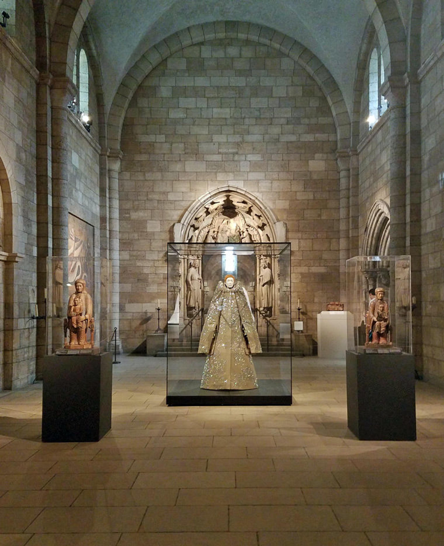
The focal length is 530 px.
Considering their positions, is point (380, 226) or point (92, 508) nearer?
point (92, 508)

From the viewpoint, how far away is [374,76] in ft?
43.0

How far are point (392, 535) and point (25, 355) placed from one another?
285 inches

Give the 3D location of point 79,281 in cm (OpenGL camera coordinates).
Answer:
(-153, -9, -574)

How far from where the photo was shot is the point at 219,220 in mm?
15227

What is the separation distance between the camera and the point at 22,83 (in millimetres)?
9195

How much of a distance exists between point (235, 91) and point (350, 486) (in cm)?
1264

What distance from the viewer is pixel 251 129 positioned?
1483cm

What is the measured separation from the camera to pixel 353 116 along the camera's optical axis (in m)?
14.2

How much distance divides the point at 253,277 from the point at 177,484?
538 centimetres

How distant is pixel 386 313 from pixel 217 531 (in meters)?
3.20

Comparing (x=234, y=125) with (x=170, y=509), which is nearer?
(x=170, y=509)

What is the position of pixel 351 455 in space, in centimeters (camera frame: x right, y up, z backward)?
(121, -170, -497)

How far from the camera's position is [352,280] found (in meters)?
5.90

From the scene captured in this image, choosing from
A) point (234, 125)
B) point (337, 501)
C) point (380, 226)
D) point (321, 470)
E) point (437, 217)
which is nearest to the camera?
point (337, 501)

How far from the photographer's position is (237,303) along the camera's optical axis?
7855 mm

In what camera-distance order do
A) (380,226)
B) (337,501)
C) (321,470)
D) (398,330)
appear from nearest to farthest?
(337,501), (321,470), (398,330), (380,226)

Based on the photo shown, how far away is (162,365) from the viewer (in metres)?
11.9

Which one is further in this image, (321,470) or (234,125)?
(234,125)

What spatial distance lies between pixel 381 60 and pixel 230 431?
10.3 metres

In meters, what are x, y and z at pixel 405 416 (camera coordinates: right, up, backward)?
(1.89, -1.48, -5.48)

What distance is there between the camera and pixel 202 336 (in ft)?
25.5

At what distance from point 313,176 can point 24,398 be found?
992 cm
